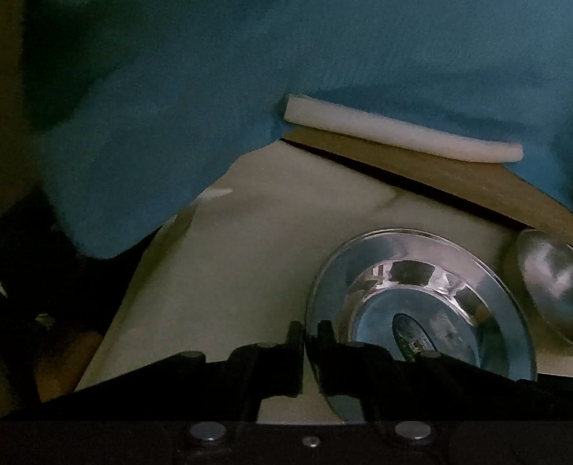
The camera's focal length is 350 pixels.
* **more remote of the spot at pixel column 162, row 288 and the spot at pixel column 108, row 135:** spot at pixel column 162, row 288
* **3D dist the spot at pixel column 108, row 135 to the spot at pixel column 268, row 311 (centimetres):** 14.0
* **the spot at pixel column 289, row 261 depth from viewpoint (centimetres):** 23.7
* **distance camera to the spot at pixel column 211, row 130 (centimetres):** 16.7
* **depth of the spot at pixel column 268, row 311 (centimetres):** 20.7
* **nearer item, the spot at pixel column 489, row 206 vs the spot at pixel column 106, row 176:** spot at pixel column 106, row 176
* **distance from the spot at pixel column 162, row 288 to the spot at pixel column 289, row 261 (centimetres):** 8.9
